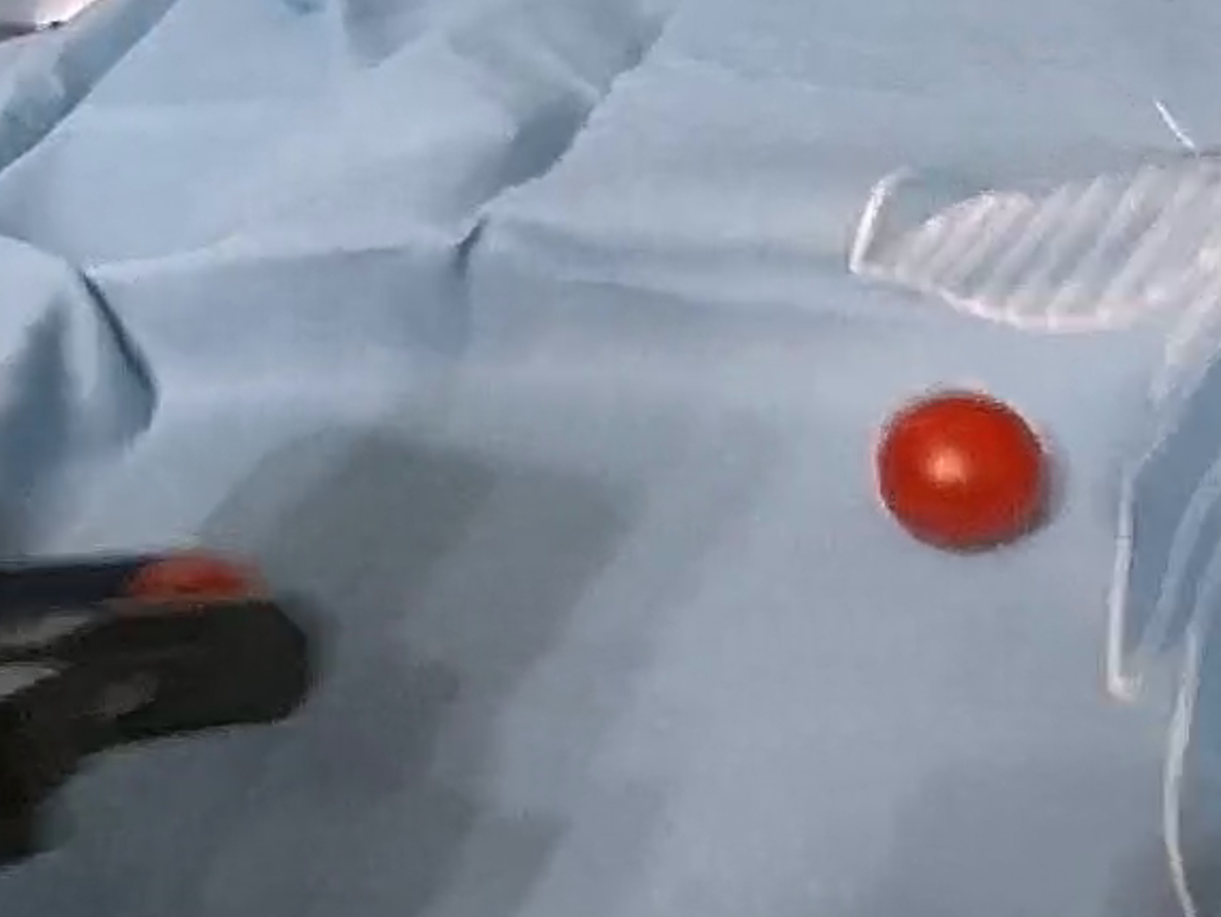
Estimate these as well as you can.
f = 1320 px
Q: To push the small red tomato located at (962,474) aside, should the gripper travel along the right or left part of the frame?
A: right
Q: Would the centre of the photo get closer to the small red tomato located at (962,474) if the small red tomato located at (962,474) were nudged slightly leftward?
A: yes
